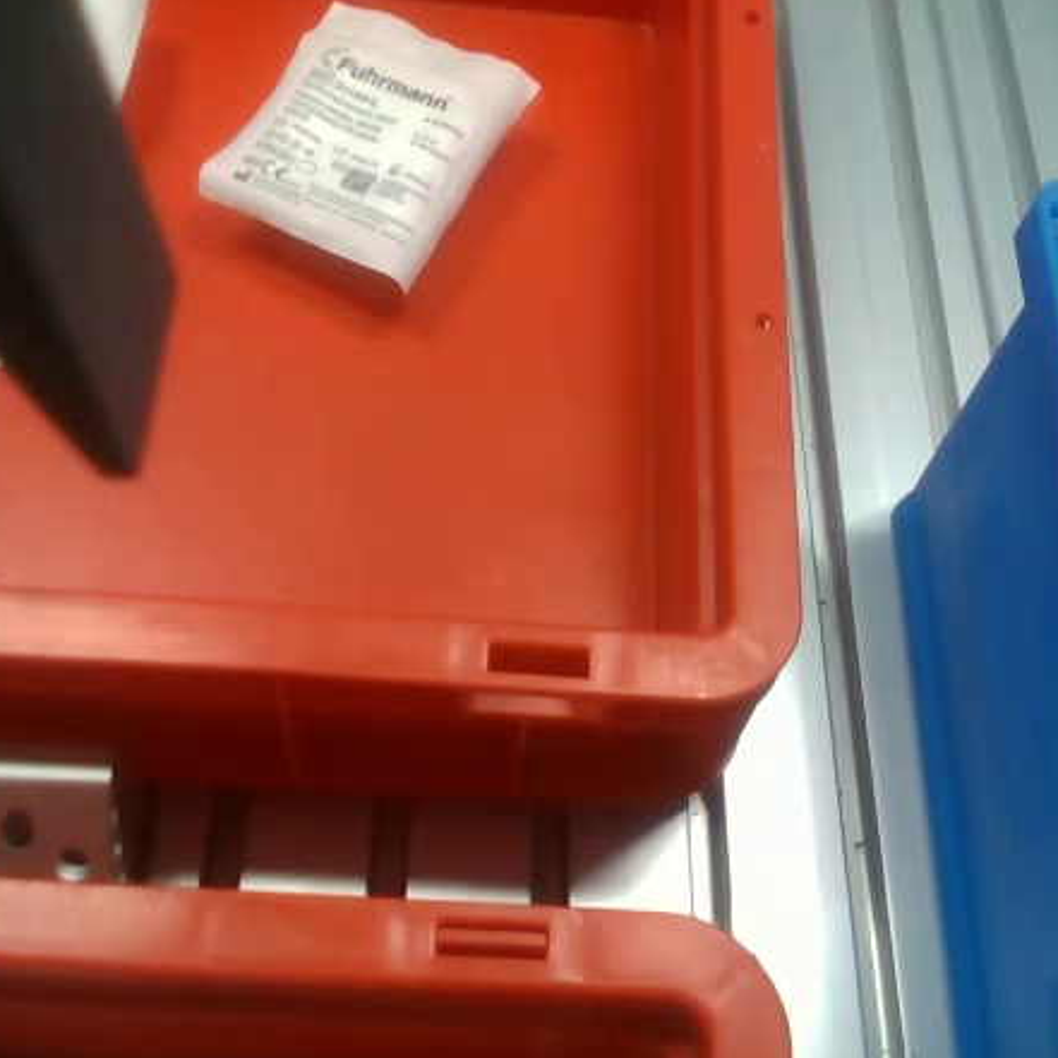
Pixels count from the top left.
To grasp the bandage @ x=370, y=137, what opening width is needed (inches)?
About 2.6in

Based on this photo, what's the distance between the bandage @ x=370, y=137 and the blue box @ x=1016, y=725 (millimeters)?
About 246mm

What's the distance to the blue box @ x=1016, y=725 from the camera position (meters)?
About 0.329m

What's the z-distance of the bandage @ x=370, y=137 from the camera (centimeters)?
About 43.1cm

